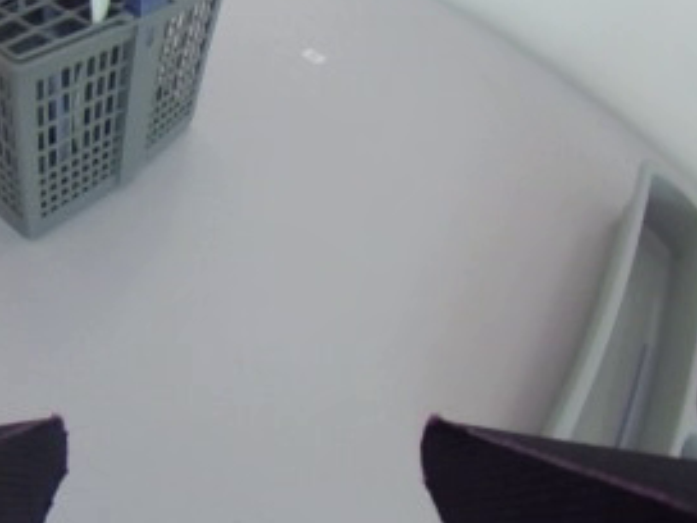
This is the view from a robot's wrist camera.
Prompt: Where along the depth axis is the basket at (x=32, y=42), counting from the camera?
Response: 20.6 cm

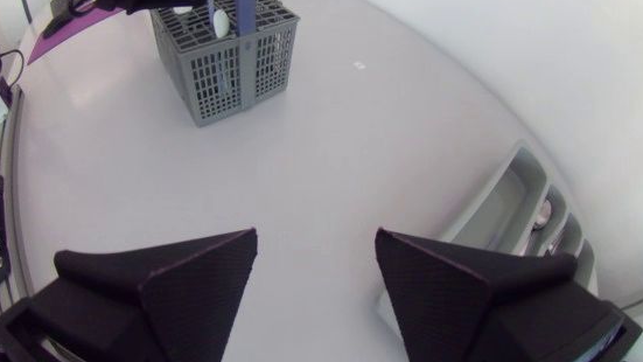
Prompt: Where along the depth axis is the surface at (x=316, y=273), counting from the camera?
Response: 25.6 cm

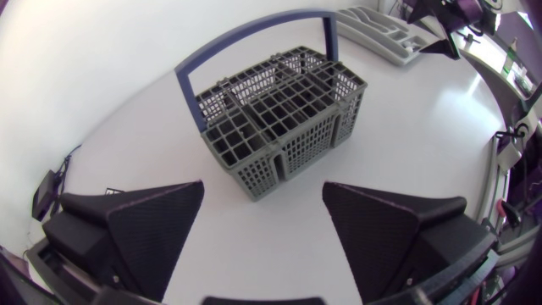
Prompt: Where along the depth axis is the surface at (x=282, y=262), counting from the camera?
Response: 22.7 cm

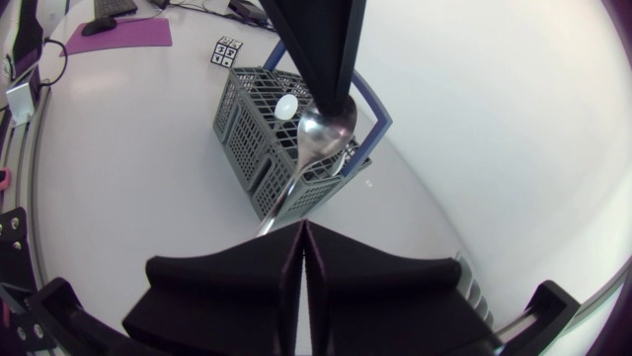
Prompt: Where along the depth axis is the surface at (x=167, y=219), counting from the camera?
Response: 24.1 cm

